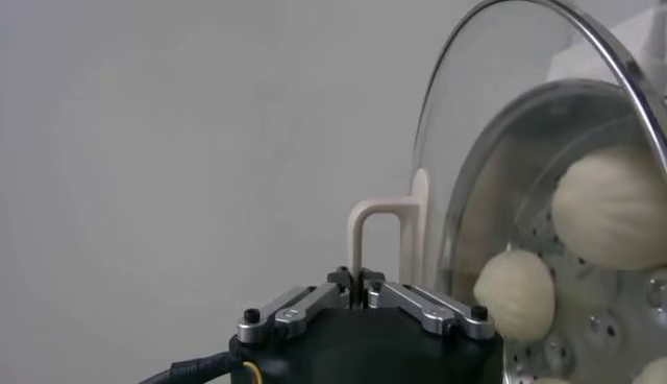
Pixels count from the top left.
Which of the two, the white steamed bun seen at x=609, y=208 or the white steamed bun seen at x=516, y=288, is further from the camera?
the white steamed bun seen at x=516, y=288

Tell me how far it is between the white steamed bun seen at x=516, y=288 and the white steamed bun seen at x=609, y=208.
11.6 centimeters

